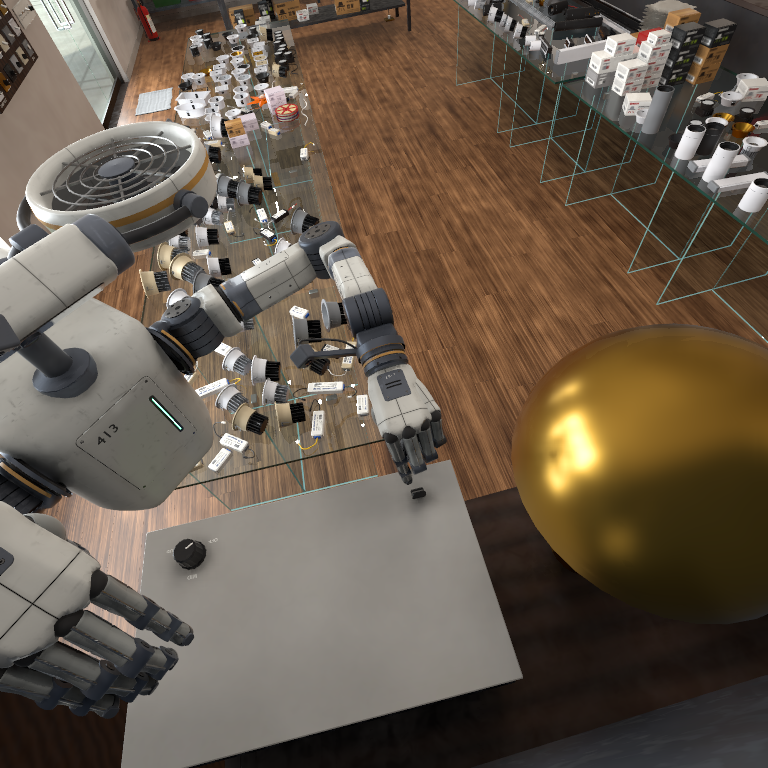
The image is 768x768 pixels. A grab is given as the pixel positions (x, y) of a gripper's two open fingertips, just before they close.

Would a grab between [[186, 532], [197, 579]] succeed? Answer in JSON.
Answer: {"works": true}

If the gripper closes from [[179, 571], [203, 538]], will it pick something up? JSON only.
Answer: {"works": true}

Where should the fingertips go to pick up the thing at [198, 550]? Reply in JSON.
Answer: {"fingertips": [[179, 575], [206, 536]]}

